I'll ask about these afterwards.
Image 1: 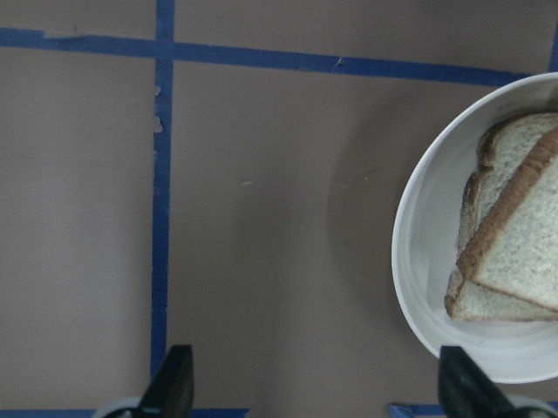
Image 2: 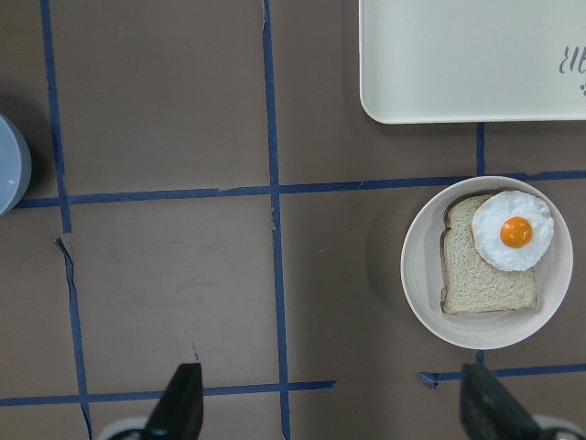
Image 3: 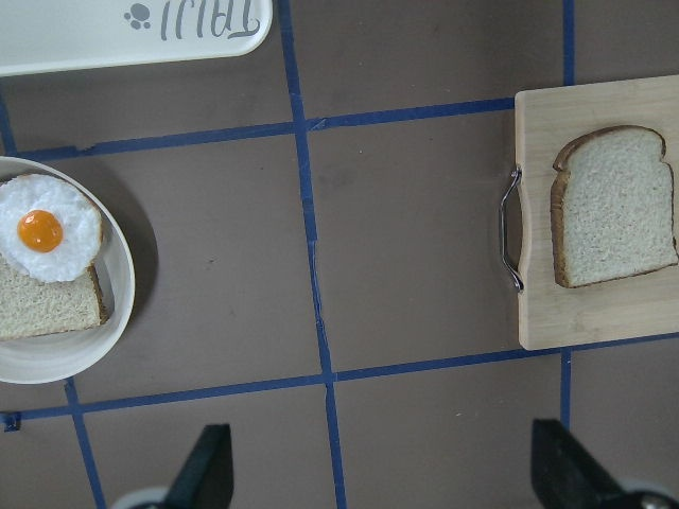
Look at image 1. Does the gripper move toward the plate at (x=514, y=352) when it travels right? yes
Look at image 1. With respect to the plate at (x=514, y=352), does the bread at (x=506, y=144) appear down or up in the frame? up
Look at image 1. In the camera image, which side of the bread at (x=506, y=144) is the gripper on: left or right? left
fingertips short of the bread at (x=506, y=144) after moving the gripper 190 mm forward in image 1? no
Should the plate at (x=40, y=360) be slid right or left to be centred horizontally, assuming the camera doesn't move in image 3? right
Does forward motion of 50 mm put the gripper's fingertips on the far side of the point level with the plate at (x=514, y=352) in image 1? no
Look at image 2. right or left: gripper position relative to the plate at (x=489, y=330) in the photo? left
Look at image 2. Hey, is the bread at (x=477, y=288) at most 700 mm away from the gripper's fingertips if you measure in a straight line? yes
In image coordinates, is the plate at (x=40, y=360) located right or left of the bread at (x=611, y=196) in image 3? left
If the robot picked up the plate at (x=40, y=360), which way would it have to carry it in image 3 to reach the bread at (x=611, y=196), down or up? up
